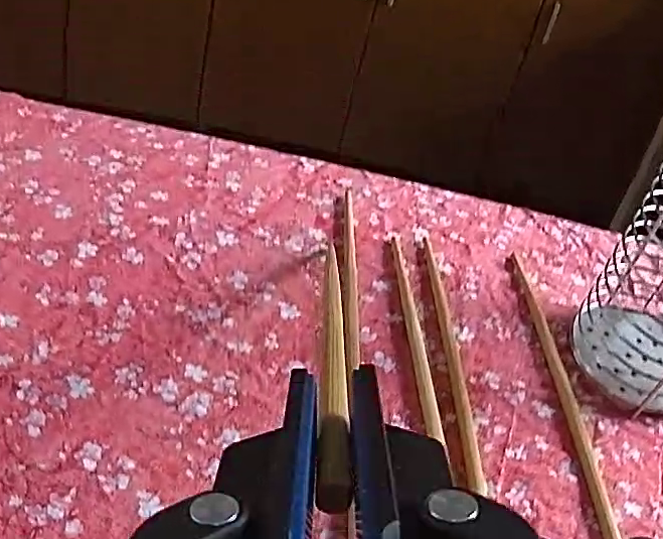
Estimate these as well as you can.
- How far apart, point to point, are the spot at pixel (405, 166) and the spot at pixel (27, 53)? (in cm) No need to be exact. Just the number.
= 104
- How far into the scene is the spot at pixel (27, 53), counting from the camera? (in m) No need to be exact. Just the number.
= 1.41
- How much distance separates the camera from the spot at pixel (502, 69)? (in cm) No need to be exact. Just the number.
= 137
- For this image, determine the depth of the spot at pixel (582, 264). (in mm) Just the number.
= 406
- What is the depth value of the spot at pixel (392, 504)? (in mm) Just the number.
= 76
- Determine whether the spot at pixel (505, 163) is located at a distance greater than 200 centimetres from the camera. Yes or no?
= No.
